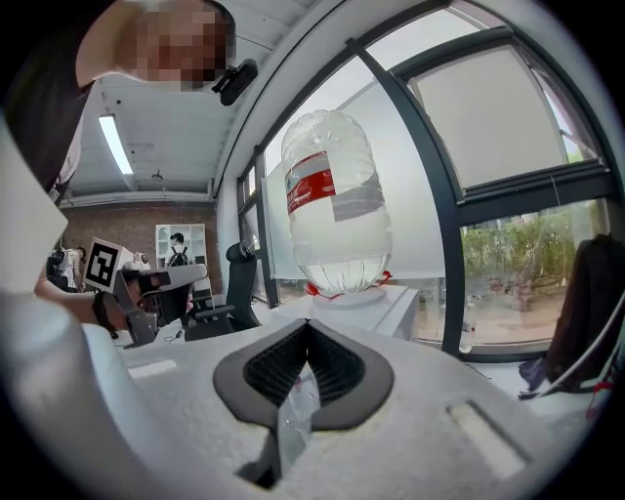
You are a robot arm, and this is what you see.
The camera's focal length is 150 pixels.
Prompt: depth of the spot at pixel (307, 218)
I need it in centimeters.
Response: Depth: 27.9 cm.

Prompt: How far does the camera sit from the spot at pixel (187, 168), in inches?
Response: Maybe 82.9 in.

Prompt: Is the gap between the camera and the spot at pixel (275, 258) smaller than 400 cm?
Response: yes

